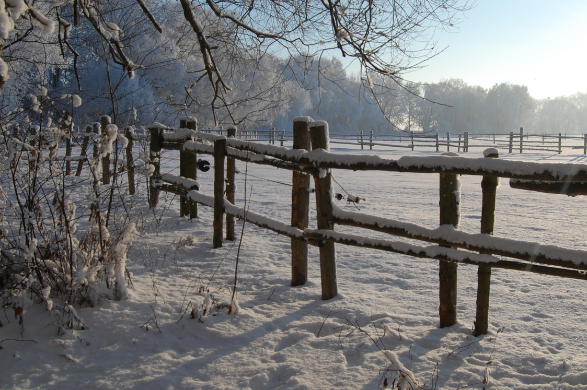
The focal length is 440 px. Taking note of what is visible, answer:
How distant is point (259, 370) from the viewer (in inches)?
109

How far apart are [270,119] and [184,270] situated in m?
4.62

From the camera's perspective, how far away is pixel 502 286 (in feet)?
14.2

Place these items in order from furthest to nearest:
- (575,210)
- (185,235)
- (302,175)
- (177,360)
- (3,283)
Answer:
(575,210)
(185,235)
(302,175)
(3,283)
(177,360)

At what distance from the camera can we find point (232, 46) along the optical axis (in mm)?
6860

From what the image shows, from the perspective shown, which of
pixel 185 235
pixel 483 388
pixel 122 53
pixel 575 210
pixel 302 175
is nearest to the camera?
pixel 483 388

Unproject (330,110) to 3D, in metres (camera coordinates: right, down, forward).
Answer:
(5.65, -12.76, 66.46)

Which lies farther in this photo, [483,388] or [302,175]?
[302,175]

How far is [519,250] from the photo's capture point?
8.69 feet

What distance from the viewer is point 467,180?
13136 mm

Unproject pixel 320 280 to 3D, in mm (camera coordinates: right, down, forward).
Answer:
(278, 839, 4392)

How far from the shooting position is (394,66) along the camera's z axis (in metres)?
5.06

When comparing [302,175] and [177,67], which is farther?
[177,67]

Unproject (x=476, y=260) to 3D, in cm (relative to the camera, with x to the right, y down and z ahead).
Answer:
(123, 44, 288)

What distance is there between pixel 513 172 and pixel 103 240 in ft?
9.98

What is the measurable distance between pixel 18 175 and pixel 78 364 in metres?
1.85

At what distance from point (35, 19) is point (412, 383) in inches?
119

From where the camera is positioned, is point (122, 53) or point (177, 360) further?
point (122, 53)

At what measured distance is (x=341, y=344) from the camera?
9.94ft

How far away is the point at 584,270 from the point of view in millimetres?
2547

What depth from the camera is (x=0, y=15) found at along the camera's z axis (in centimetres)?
157

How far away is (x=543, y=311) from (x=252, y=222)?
9.23ft

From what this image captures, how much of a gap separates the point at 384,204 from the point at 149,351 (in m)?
6.29
